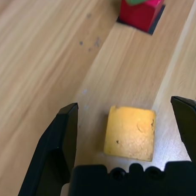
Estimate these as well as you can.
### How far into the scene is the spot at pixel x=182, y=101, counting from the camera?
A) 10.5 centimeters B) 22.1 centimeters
A

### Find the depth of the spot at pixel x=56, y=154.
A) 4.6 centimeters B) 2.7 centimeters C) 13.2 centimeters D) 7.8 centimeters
D

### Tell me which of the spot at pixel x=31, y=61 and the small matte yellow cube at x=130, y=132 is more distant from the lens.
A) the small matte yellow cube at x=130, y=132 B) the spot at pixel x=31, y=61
B

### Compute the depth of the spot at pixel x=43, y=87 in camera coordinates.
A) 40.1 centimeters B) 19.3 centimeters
B

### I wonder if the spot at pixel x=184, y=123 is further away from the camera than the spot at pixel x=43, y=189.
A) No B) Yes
B

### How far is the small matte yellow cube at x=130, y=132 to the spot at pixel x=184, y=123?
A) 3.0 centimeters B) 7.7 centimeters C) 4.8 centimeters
C

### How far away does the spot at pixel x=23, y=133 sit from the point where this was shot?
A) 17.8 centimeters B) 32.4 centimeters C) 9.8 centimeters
A

